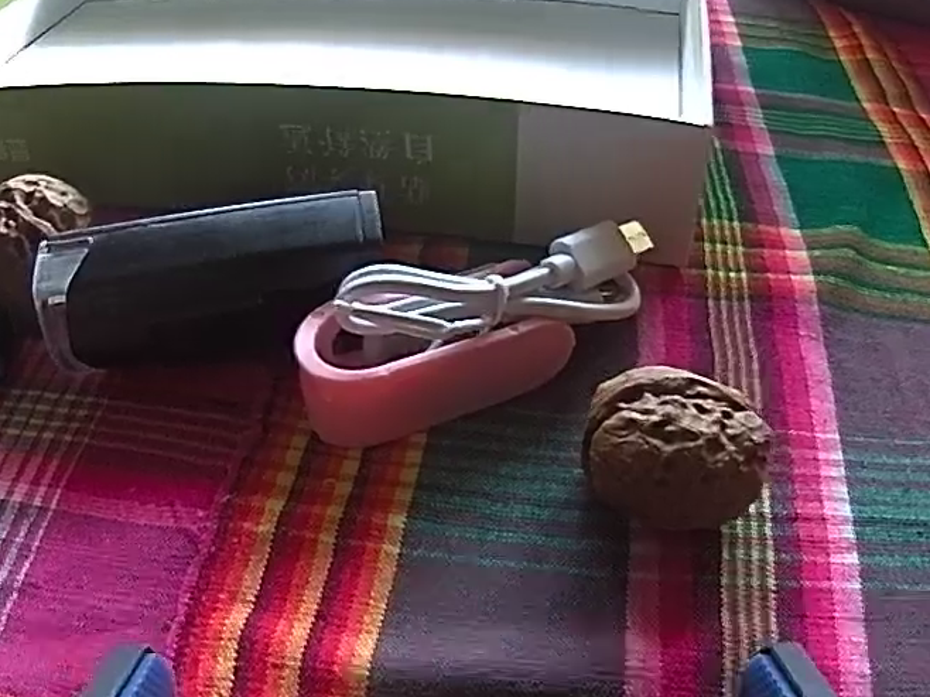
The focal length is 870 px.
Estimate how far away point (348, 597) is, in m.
0.132
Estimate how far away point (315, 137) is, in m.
0.173
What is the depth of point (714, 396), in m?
0.127
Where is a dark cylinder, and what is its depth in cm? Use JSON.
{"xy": [199, 294], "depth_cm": 15.1}
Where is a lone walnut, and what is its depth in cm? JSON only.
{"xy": [677, 441], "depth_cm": 12.2}
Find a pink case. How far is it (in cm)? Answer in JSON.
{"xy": [428, 365], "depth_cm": 14.2}
